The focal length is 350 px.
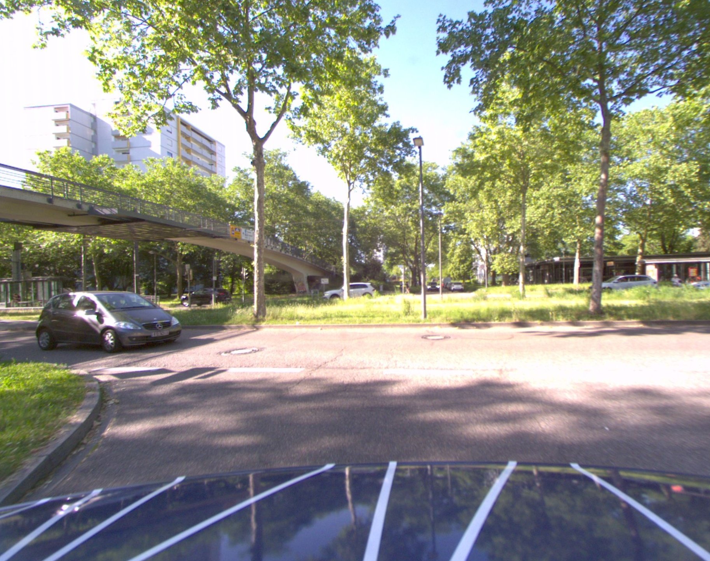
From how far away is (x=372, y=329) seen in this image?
38.7 ft

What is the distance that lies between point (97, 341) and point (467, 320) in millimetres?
10509

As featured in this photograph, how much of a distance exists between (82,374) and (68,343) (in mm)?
2876

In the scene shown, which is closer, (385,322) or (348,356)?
(348,356)

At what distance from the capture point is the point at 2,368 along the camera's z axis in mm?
8199

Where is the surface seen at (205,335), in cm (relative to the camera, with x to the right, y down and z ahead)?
(-508, 193, 1299)

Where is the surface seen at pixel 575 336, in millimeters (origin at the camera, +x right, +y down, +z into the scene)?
(6116, 1546, 9093)

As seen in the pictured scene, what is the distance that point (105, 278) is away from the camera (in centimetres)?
6013

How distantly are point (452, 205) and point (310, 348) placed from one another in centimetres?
4219

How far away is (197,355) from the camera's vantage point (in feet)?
31.2

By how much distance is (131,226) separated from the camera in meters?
20.3

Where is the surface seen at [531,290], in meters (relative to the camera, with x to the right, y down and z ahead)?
(18.23, 1.00, 34.29)

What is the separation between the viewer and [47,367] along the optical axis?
9.11 m

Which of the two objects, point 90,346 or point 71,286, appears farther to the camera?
point 71,286

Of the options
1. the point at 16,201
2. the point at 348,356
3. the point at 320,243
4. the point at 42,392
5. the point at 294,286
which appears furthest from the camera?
the point at 320,243

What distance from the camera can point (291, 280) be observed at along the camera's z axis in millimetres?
53629

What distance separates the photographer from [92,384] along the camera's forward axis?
694cm

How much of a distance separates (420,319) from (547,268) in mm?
49843

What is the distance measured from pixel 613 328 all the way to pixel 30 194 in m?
22.4

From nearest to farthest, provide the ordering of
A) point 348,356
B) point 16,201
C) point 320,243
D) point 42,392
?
1. point 42,392
2. point 348,356
3. point 16,201
4. point 320,243

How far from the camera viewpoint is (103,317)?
32.3 feet

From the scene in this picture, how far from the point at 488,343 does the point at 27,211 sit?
66.0 feet

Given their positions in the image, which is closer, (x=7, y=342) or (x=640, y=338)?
(x=640, y=338)
